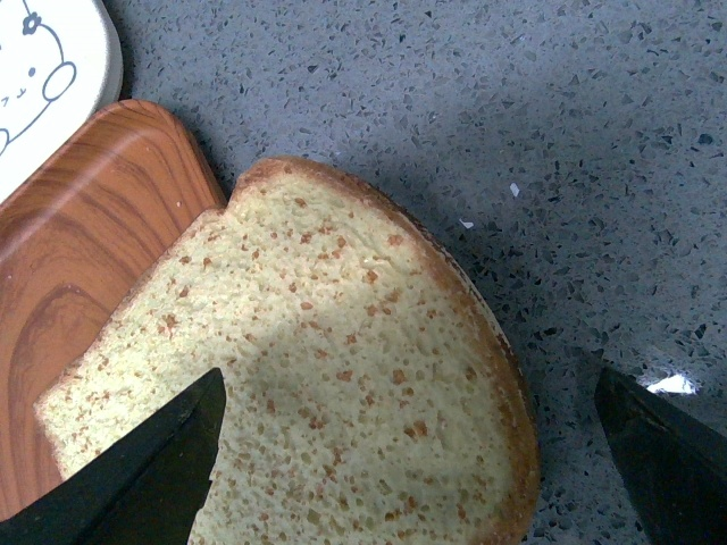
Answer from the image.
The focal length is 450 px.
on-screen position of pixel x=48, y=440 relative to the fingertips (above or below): below
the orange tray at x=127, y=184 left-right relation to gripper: left
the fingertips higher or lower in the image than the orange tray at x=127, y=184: lower
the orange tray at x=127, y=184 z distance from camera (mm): 168
